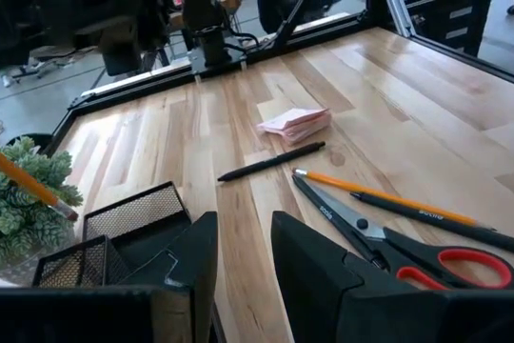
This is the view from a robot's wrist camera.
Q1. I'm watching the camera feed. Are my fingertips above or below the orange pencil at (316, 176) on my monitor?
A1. Below.

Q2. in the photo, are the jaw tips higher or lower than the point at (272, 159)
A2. Lower.

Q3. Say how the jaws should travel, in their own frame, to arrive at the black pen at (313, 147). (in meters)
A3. 0.106 right, 0.046 down, 0.285 forward

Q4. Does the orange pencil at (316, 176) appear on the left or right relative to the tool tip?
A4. right

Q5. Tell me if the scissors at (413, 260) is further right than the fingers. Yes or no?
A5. Yes.

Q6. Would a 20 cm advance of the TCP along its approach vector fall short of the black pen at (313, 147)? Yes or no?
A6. Yes.

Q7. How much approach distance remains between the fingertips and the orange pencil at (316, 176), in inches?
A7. 9.2

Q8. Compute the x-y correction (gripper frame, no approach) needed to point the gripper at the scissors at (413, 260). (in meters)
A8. 0.145 right, 0.095 down

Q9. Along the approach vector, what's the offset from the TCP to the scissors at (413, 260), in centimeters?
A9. 11.3

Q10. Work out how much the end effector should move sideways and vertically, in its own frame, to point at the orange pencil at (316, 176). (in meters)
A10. 0.097 right, 0.068 down

